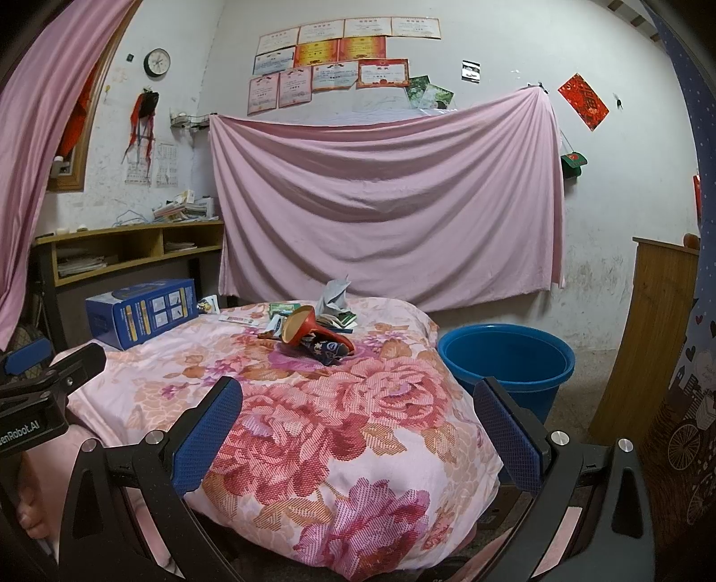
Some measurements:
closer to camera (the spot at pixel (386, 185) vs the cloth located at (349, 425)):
The cloth located at (349, 425).
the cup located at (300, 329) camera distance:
0.292 metres.
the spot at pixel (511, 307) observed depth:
1.300 metres.
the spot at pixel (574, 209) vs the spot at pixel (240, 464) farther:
The spot at pixel (574, 209).
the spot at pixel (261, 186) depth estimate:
1.282 metres.
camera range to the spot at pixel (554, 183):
1.030 metres.
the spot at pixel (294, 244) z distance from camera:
1.299 metres.
